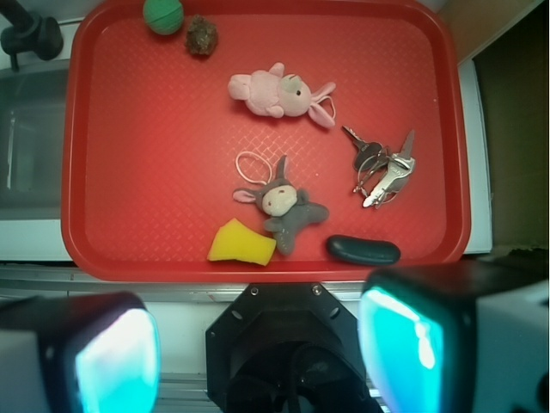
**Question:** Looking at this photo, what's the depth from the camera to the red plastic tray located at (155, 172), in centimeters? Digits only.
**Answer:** 28.1

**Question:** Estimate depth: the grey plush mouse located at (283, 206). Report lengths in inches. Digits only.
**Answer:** 9.6

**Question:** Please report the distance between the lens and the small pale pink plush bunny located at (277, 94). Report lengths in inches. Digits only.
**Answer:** 10.0

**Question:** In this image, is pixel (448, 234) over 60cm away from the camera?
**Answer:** no

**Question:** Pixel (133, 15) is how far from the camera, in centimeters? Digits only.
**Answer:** 28.7

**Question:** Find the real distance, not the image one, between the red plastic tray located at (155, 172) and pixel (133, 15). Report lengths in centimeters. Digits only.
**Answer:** 17.4

